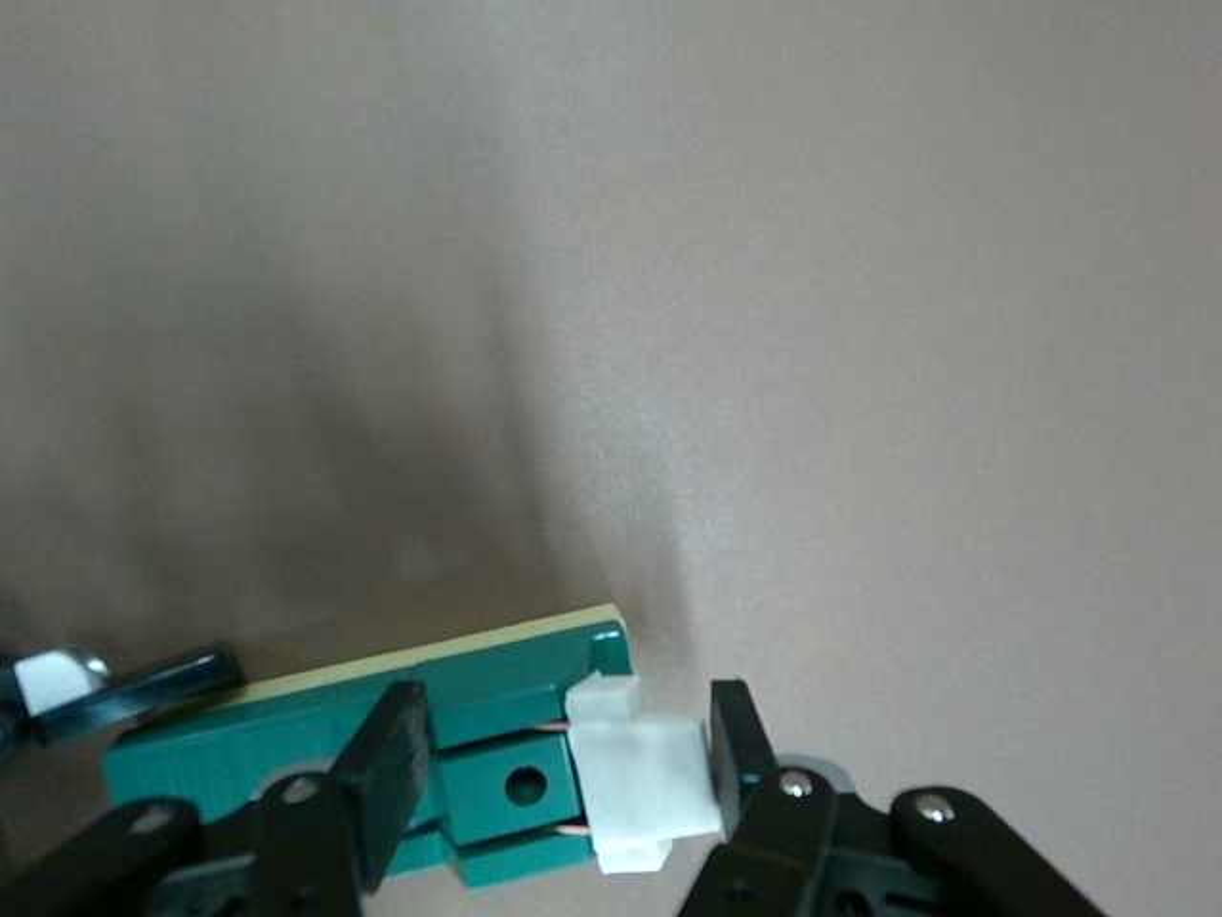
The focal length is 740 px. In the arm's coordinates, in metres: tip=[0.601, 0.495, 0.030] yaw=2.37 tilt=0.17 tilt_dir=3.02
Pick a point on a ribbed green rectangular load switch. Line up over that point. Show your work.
Ribbed green rectangular load switch: pixel (503, 784)
Spot straight below the gripper: (567, 730)
Gap right in the image ~ -0.014 m
Gap up in the image ~ -0.008 m
Image right, in the arm's axes = (cos(yaw), sin(yaw)) = (cos(2.37), sin(2.37)) = (-0.717, 0.697)
Image up, in the arm's axes = (-sin(yaw), cos(yaw)) = (-0.697, -0.717)
Move = gap right * image right + gap up * image up = -0.014 * (-0.717, 0.697) + (-0.008) * (-0.697, -0.717) = (0.016, -0.004) m
New position = tip + move = (0.601, 0.495) + (0.016, -0.004) = (0.617, 0.491) m
Distance to move = sqrt(0.016**2 + (-0.004)**2) = 0.016 m
Already lined up (within 0.02 m)? 0.016 < 0.02, so yes
